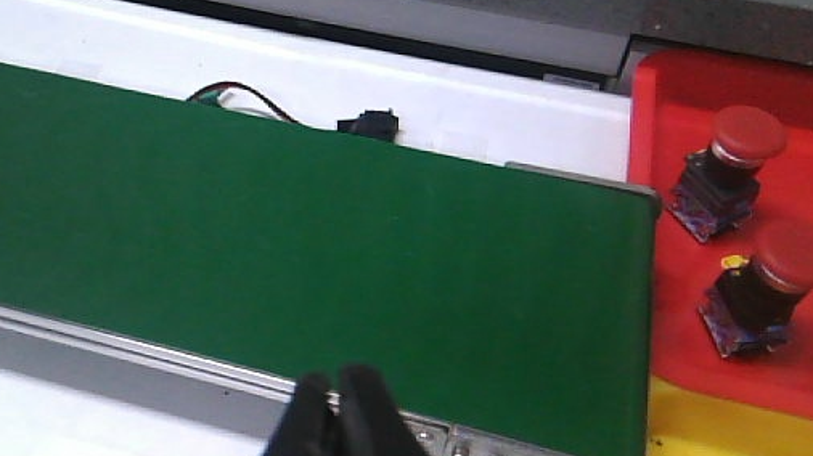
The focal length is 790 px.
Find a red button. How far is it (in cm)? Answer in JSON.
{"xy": [746, 130], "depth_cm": 41.4}
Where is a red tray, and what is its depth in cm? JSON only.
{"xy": [682, 87], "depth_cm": 52.8}
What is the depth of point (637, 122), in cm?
49.6
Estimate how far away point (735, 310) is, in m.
0.396
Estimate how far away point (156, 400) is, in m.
0.407
